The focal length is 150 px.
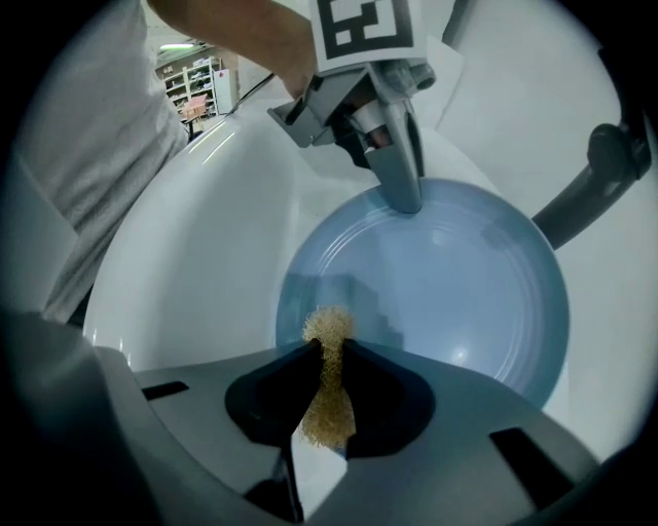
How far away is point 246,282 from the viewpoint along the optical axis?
0.771ft

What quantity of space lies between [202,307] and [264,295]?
0.136 meters

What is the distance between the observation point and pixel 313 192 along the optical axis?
9.63 inches

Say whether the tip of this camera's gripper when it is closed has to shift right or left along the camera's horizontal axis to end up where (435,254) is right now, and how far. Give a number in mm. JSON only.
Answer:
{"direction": "right", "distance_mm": 109}

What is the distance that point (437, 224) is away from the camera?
0.440 feet

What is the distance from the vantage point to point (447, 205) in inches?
5.00

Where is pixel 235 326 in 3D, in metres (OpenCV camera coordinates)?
(-0.154, 0.101, 0.219)

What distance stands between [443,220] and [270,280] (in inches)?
9.29

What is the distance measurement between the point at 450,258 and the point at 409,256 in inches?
1.58

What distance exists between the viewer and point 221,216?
0.934 ft

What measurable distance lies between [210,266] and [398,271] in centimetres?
31.4

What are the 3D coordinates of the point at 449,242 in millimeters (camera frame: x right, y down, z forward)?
(115, -20, 128)

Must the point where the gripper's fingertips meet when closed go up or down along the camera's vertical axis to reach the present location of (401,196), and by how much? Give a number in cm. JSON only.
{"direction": "up", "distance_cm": 11.6}

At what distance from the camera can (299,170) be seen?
0.876 ft

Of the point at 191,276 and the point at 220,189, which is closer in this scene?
the point at 191,276

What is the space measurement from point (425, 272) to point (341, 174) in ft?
0.681

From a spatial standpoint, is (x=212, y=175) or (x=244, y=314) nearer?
(x=244, y=314)

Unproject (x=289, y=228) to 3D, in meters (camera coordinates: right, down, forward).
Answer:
(-0.066, -0.056, 0.238)

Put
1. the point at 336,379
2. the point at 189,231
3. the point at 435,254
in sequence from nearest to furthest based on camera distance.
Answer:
the point at 336,379 → the point at 435,254 → the point at 189,231

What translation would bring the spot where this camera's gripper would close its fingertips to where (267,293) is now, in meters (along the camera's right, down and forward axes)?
(-0.090, -0.008, 0.119)

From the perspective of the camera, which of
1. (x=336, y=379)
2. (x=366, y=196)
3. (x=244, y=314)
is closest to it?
(x=336, y=379)

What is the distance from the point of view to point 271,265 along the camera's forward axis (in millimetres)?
232

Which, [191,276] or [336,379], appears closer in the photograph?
[336,379]

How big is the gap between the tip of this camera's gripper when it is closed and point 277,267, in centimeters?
15.2

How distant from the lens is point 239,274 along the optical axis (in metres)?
0.239

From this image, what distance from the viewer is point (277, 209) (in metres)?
0.253

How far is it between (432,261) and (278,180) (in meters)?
0.292
